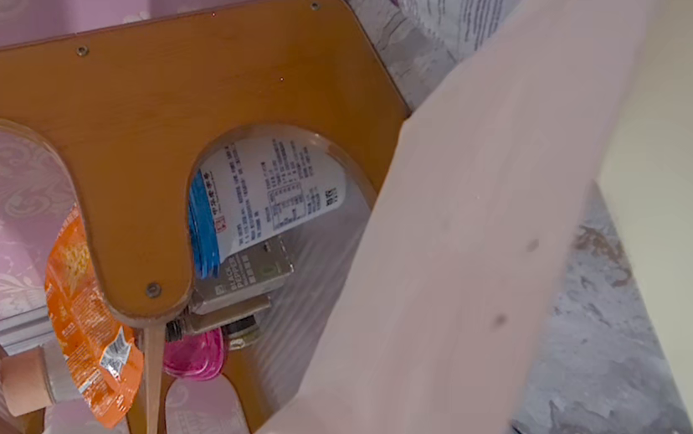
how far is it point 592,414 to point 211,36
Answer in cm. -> 23.9 centimetres.
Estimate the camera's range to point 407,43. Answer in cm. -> 30.0 centimetres.
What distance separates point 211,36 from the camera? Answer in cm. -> 29.3 centimetres.
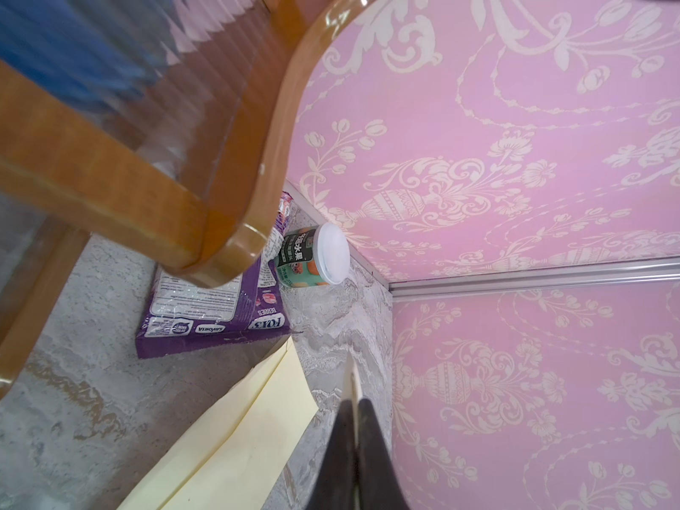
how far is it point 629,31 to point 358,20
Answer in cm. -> 21.6 centimetres.
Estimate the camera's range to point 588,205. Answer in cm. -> 39.3 centimetres.
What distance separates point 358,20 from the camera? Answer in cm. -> 22.9 centimetres.
